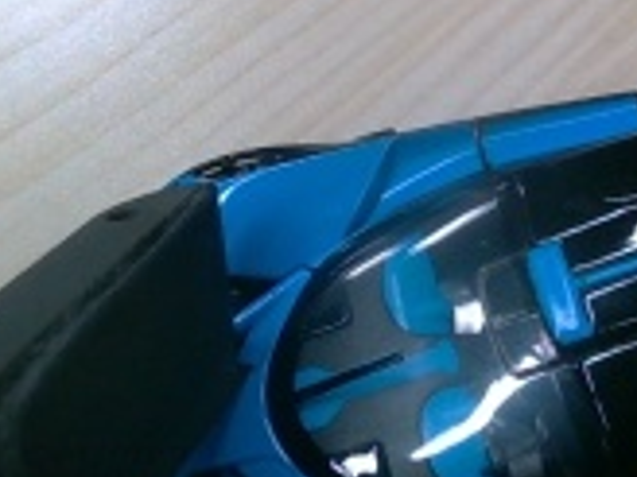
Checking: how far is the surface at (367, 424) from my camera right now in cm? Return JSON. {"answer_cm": 9.6}
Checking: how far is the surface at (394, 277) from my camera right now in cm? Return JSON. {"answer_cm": 10.2}
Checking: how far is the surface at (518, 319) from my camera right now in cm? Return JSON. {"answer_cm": 9.2}
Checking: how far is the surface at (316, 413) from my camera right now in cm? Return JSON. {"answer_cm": 9.4}
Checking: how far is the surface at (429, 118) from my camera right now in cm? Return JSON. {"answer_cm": 14.4}
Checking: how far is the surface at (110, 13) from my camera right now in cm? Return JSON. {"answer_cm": 16.3}
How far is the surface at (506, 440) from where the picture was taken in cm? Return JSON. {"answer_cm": 9.0}
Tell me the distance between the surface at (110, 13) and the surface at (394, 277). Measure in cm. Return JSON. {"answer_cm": 8.9}
